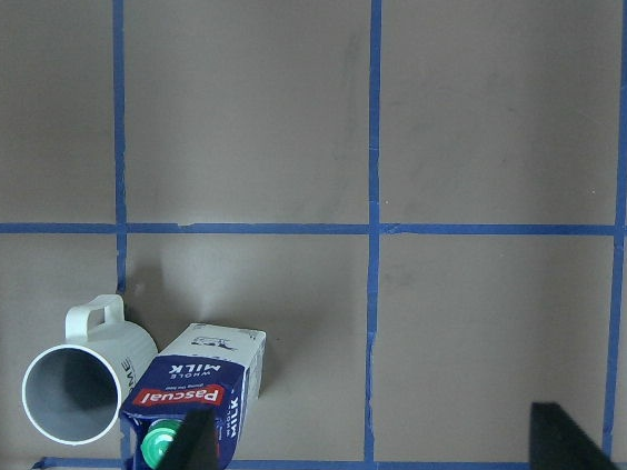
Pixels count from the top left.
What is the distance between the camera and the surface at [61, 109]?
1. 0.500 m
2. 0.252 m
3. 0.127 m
1
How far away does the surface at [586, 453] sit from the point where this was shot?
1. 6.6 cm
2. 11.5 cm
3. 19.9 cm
2
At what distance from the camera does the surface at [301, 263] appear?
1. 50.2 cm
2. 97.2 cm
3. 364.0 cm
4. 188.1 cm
1
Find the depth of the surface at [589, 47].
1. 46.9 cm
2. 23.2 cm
1
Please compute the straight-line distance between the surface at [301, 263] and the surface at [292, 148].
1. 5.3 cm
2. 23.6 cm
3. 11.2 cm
3
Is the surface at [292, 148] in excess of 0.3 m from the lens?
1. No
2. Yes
2
